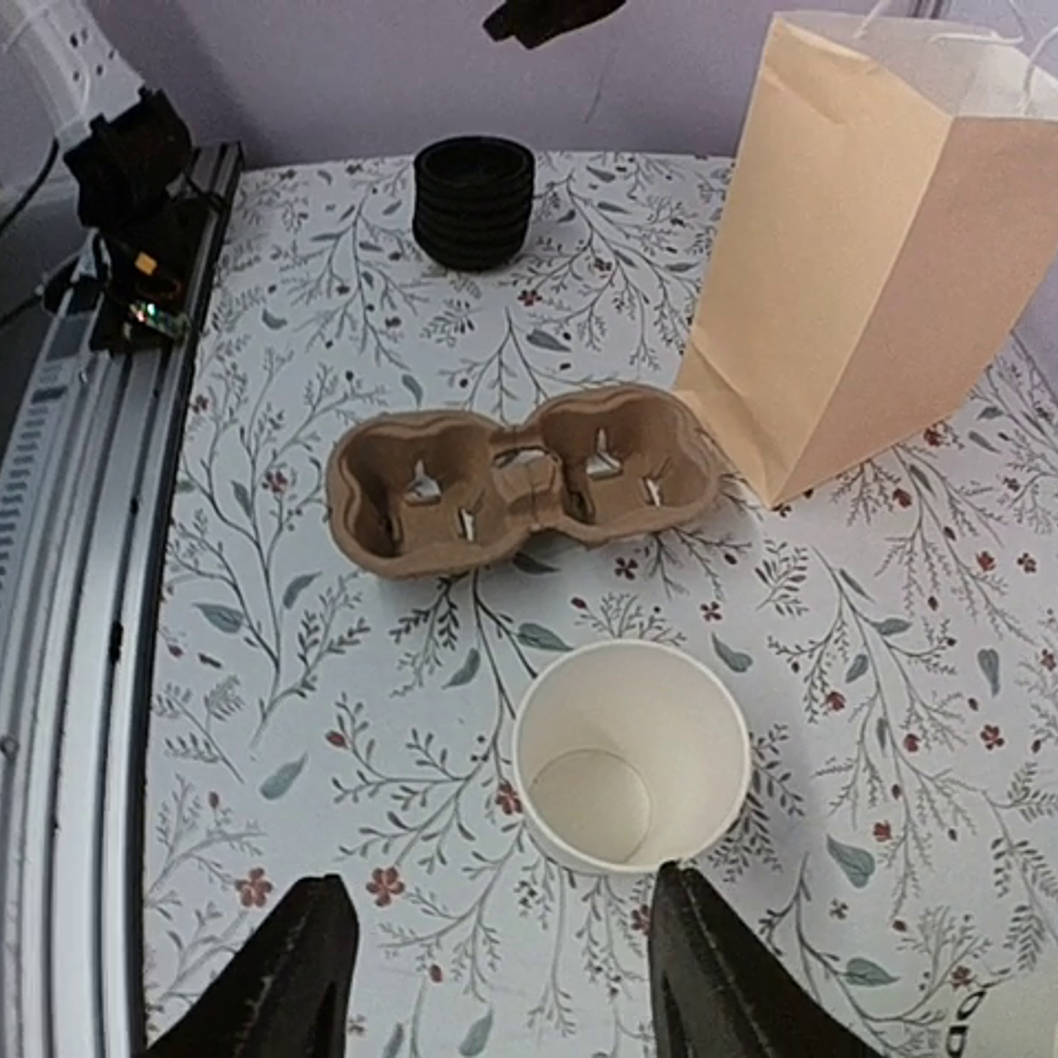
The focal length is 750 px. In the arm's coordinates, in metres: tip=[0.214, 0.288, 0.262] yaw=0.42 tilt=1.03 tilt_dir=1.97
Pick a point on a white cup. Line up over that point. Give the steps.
White cup: pixel (631, 748)
Where the gripper would land: (474, 951)
Gap right in the picture ≈ 0.076 m
Gap up in the picture ≈ 0.094 m
Picture right, in the arm's axes = (cos(yaw), sin(yaw)) = (cos(0.42), sin(0.42)) = (0.913, 0.408)
Picture up, in the arm's axes = (-sin(yaw), cos(yaw)) = (-0.408, 0.913)
Move = gap right · picture right + gap up · picture up = 0.076 · (0.913, 0.408) + 0.094 · (-0.408, 0.913) = (0.031, 0.117) m
New position = tip + move = (0.214, 0.288) + (0.031, 0.117) = (0.245, 0.405) m
Length of the move = √(0.031² + 0.117²) = 0.121 m
Already lined up (within 0.02 m)? 0.121 ≥ 0.02, so no
